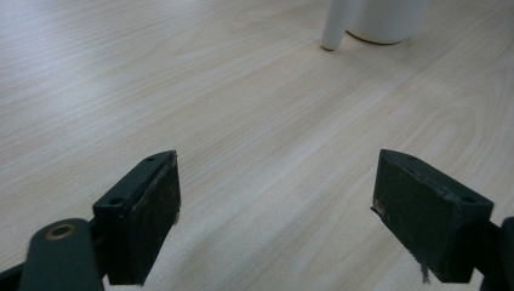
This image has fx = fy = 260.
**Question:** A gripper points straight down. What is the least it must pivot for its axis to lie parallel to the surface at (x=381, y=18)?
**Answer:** 3°.

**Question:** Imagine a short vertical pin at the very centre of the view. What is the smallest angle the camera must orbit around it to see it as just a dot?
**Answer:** 38°.

